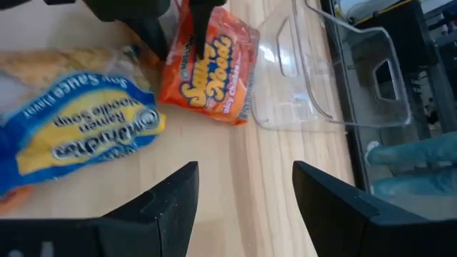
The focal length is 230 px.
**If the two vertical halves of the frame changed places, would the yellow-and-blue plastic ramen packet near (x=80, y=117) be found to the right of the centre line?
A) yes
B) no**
A

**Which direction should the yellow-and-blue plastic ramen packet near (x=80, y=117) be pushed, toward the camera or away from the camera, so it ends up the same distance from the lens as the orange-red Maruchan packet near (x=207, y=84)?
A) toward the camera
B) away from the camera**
B

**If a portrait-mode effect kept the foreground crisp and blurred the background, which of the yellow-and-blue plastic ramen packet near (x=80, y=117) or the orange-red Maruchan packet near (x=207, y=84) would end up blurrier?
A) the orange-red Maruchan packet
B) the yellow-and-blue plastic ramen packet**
A

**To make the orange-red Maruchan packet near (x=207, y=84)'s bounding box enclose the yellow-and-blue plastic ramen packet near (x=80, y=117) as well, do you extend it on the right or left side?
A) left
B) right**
A

